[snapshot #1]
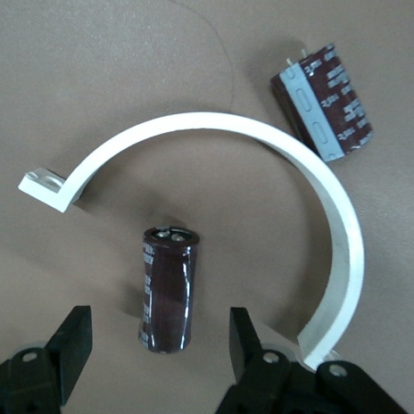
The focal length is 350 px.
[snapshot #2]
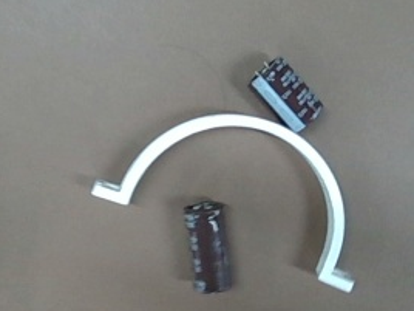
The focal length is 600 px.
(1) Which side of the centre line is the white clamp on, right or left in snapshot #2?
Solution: left
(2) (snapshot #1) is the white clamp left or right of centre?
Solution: right
